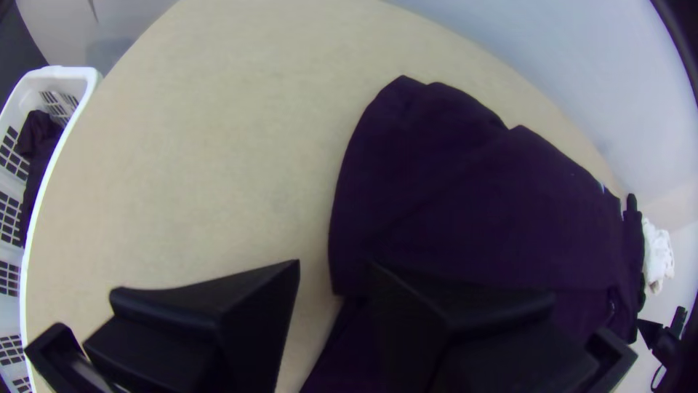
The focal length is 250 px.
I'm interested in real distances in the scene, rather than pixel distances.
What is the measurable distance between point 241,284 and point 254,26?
0.760ft

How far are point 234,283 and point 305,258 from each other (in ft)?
0.244

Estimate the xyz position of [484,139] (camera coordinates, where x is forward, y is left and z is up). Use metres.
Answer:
(0.150, -0.108, 0.044)

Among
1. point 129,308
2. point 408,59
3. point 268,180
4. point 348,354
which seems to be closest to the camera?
point 129,308

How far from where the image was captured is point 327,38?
0.196 meters

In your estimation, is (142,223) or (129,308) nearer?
(129,308)

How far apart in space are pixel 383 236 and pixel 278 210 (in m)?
0.062

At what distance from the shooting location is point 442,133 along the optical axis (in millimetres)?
146

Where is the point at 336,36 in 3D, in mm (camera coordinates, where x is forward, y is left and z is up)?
(199, -5, 154)

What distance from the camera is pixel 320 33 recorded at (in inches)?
7.76

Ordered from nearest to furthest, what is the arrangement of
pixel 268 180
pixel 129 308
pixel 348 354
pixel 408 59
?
pixel 129 308 → pixel 348 354 → pixel 268 180 → pixel 408 59

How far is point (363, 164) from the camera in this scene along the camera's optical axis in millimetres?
143

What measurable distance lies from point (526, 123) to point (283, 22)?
29.3cm

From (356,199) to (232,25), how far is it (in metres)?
0.208

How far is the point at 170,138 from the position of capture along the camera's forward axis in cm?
14.5

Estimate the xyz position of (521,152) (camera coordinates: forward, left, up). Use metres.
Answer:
(0.153, -0.150, 0.038)

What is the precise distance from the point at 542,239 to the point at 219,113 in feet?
0.839

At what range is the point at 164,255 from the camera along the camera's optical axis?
0.124 meters

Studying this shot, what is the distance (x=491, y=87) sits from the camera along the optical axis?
0.737 ft

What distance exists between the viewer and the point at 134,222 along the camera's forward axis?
0.411 feet

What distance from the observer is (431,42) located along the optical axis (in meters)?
0.226

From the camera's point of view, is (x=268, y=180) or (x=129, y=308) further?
(x=268, y=180)
